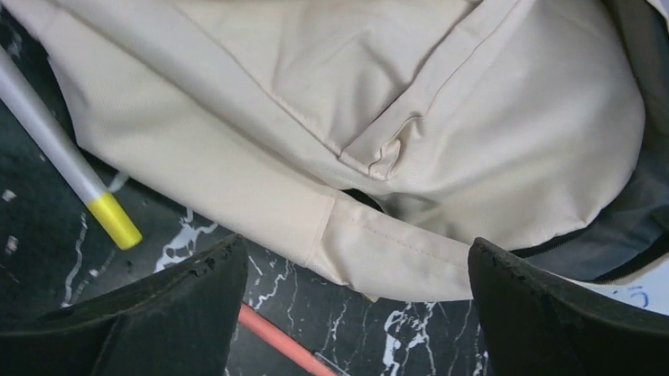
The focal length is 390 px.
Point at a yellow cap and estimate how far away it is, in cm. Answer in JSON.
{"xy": [106, 208], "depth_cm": 20.1}
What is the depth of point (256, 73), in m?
0.19
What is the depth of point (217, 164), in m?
0.19
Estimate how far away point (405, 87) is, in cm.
20.9
